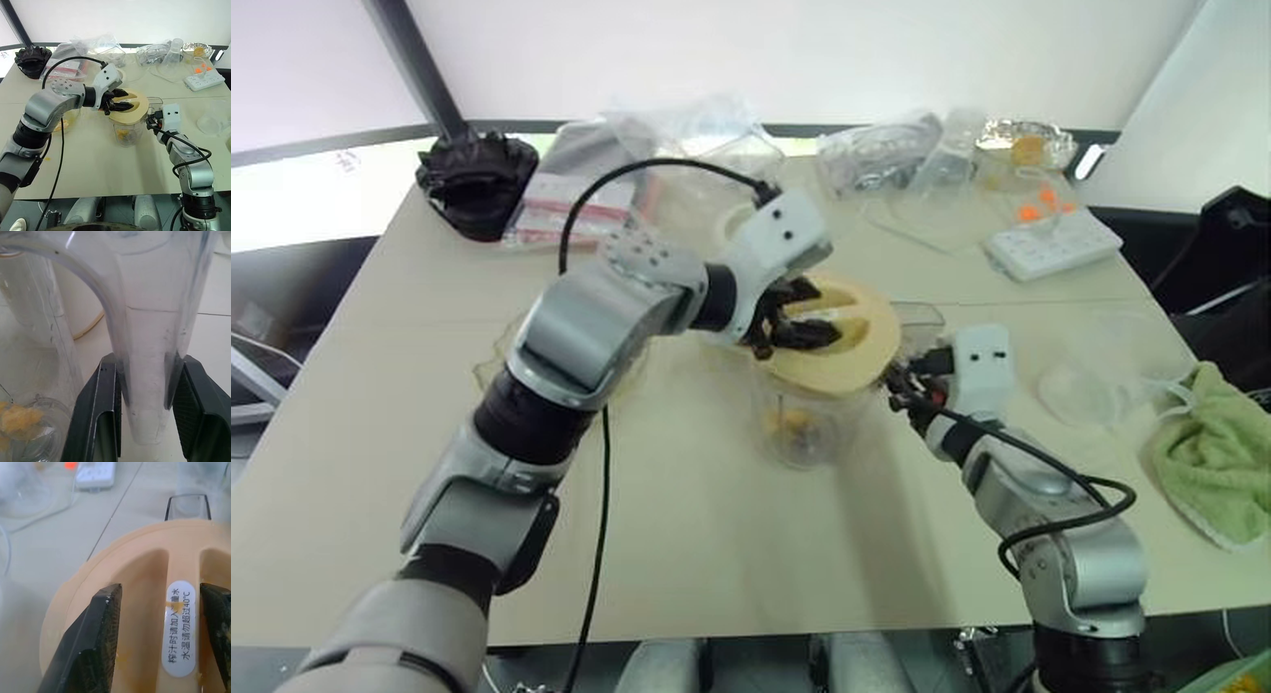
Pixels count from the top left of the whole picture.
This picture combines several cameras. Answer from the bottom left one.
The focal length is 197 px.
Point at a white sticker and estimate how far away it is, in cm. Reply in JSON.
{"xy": [178, 626], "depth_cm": 8.4}
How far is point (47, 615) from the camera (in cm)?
10.2
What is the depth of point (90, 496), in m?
0.417
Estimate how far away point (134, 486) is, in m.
0.431
